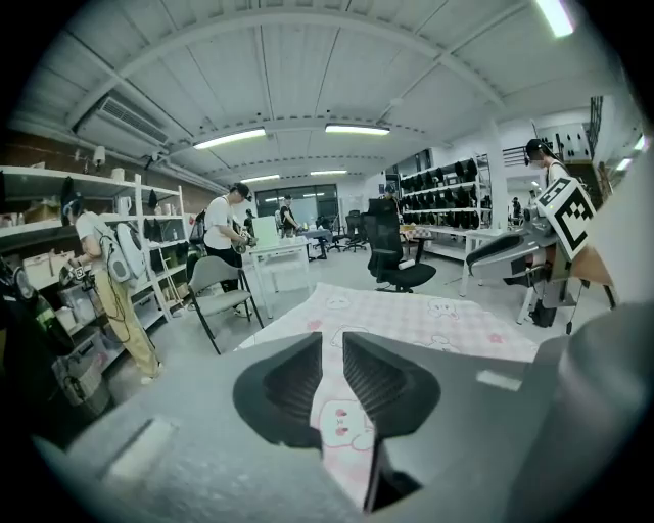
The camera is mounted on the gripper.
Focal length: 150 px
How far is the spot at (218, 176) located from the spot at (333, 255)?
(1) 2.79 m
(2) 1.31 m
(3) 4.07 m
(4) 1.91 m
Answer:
3
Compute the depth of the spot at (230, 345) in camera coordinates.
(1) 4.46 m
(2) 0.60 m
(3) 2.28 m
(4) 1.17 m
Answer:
4
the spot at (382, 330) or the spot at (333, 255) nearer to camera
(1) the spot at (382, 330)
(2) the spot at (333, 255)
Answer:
1
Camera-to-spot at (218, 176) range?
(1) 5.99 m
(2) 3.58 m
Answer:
2
